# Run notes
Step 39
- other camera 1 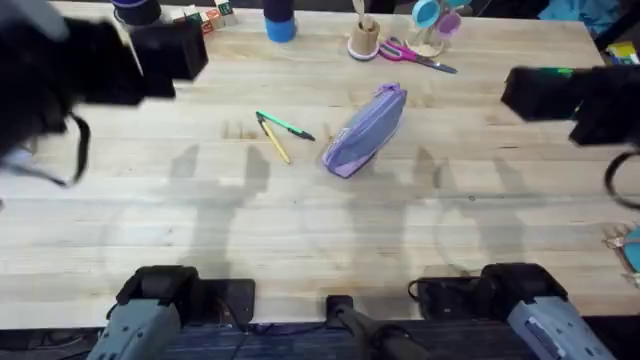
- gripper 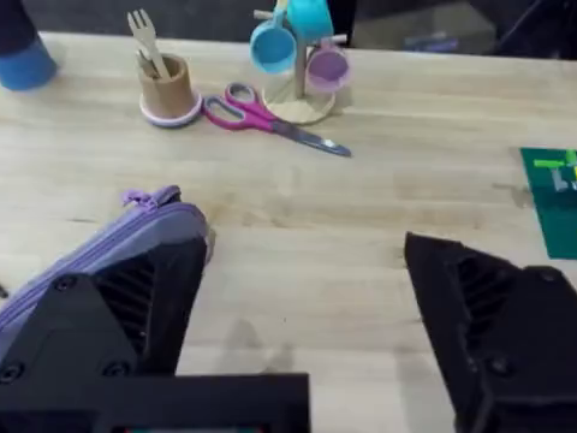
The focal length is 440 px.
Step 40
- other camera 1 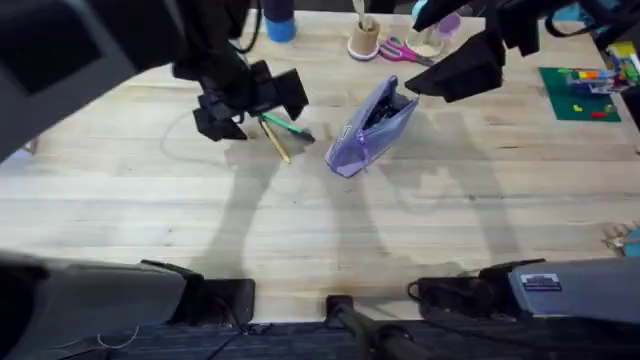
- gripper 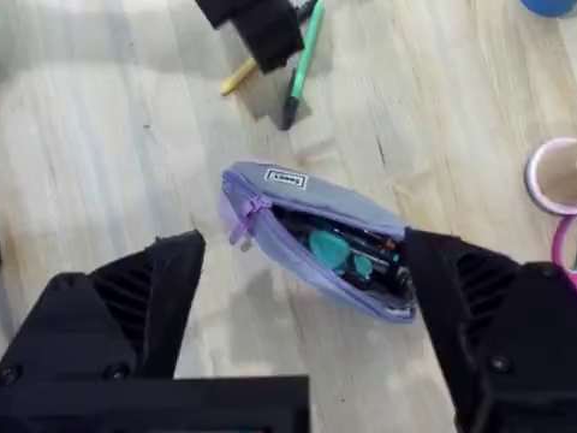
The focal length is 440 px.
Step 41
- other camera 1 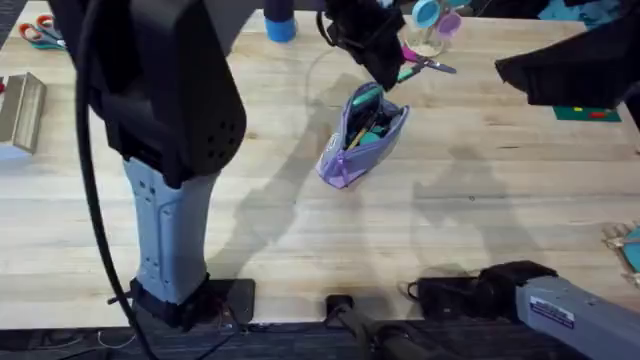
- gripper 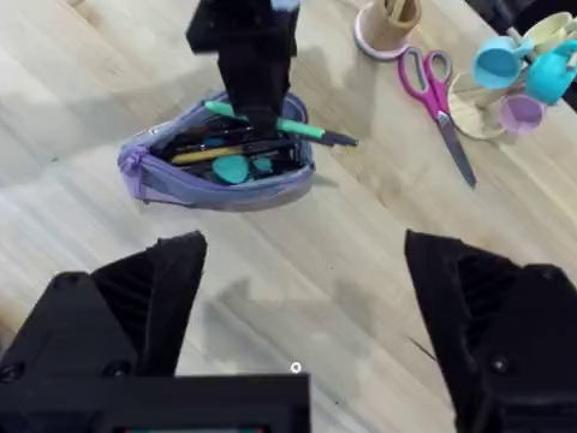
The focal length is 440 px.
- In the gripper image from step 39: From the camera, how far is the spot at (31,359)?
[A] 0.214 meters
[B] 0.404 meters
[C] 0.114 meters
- [C] 0.114 meters
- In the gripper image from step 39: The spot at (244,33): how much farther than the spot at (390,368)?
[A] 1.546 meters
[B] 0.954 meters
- [A] 1.546 meters
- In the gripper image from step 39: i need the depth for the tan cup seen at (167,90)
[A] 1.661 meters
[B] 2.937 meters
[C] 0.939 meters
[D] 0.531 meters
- [D] 0.531 meters
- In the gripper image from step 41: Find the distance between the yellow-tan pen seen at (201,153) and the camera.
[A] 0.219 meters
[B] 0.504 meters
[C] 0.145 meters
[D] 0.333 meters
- [B] 0.504 meters
